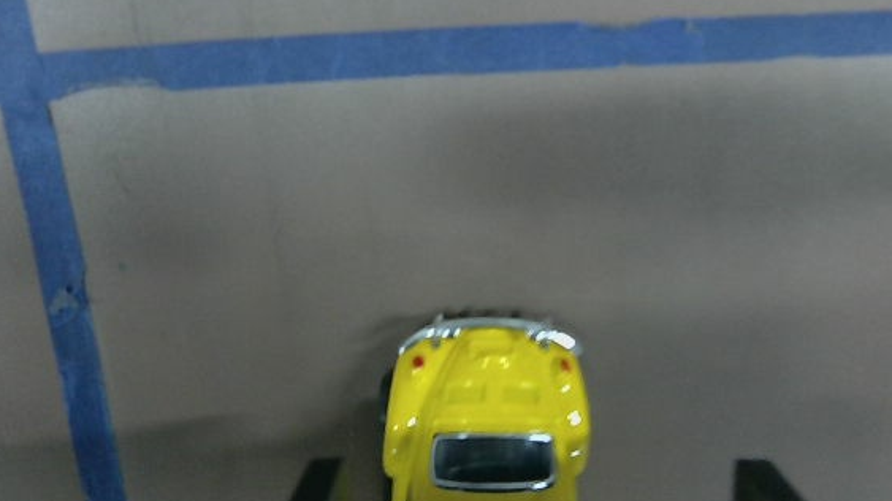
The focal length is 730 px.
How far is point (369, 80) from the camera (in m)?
0.17
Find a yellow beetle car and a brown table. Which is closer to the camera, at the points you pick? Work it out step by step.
Yellow beetle car: pixel (485, 441), depth ≈ 16.1 cm
Brown table: pixel (680, 237), depth ≈ 19.0 cm
Compare the depths: 16.1 < 19.0
Closer to the camera: yellow beetle car
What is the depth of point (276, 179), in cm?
17.8
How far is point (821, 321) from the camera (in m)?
0.20
